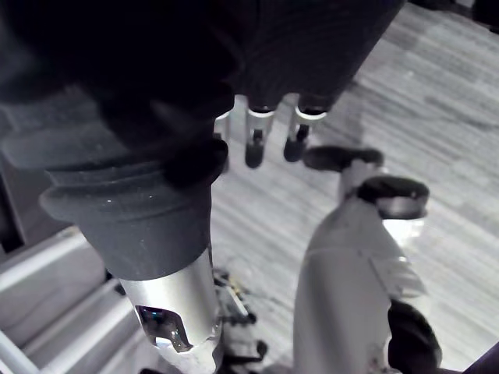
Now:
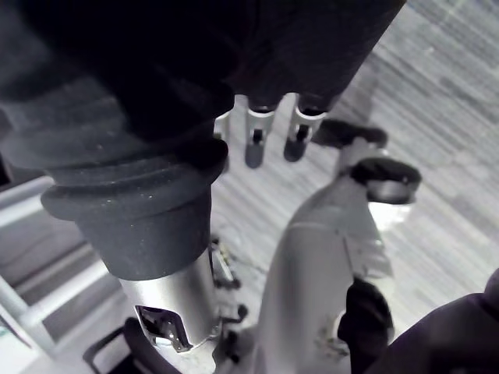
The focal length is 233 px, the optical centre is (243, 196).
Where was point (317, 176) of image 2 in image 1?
[321, 200]
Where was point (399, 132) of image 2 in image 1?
[394, 150]
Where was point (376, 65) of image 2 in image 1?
[360, 92]
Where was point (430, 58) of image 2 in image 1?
[411, 80]
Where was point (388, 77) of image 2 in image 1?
[374, 102]
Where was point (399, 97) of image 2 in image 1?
[388, 118]
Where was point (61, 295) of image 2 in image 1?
[73, 354]
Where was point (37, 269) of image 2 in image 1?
[44, 327]
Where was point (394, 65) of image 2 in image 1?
[378, 91]
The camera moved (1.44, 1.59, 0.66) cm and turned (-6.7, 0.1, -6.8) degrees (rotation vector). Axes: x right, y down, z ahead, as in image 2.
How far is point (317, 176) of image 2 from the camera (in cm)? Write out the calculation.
Match in image 1: (321, 200)
Lens distortion: small
With the camera's turn undone = (321, 200) rotated by (6.7, -0.1, 6.8) degrees = (321, 182)
Disparity in y = 182 - 176 = 6 px, too small to triangulate
Estimated depth: about 67.6 cm
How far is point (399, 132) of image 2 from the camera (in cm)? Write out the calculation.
Match in image 1: (394, 150)
Lens distortion: small
With the camera's turn undone = (394, 150) rotated by (6.7, -0.1, 6.8) degrees = (403, 140)
Disparity in y = 140 - 132 = 8 px, too small to triangulate
Estimated depth: about 52.9 cm
